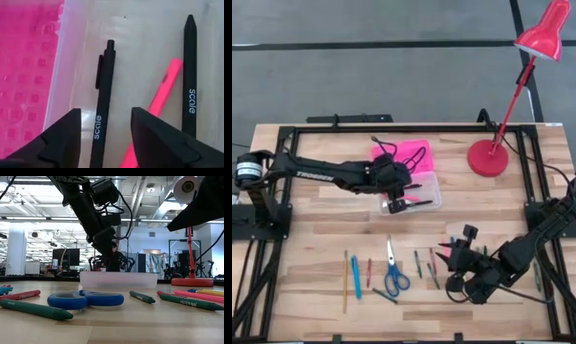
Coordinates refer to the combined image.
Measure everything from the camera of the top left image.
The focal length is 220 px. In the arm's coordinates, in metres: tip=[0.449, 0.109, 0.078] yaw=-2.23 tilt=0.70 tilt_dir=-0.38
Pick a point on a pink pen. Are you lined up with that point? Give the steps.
Pink pen: at (164, 93)
Spot straight below the gripper: (120, 132)
Offset right in the picture: about 0.035 m
Offset up in the picture: about 0.027 m
Picture right, in the arm's axes = (cos(yaw), sin(yaw)) = (cos(-2.23), sin(-2.23)) = (-0.612, -0.790)
Picture up, in the arm's axes = (-sin(yaw), cos(yaw)) = (0.790, -0.612)
Move = offset right * picture right + offset up * picture up = 0.035 * (-0.612, -0.790) + 0.027 * (0.790, -0.612) = (0.000, -0.044) m
New position = tip + move = (0.449, 0.109) + (0.000, -0.044) = (0.449, 0.065) m
Length of the move = sqrt(0.000^2 + (-0.044)^2) = 0.044 m
Lined up (within 0.02 m)? 0.044 >= 0.02, so no
